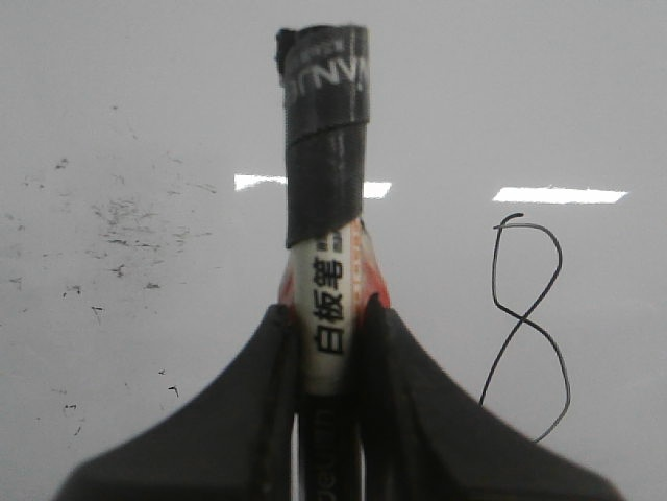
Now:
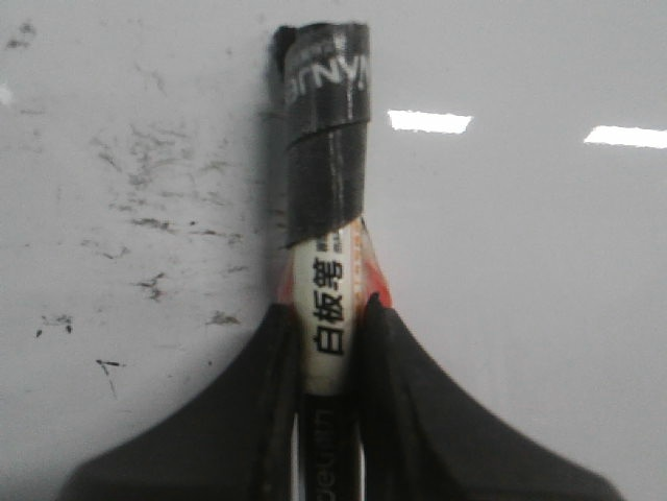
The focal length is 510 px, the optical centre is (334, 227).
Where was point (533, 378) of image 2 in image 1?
hidden
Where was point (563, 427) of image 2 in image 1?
hidden
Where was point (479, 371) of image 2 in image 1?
hidden
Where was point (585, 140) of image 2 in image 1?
hidden
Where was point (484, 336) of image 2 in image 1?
hidden
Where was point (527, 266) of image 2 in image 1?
hidden
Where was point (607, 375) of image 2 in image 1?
hidden
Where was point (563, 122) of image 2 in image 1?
hidden
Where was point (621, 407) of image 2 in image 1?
hidden
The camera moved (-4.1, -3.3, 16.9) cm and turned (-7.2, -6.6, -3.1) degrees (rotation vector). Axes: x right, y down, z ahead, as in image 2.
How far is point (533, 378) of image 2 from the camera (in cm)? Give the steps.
Same point in image 1: hidden, so can't triangulate
Estimated depth ~ 15.2 cm
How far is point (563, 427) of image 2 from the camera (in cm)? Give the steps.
Same point in image 1: hidden, so can't triangulate
Estimated depth ~ 15.6 cm
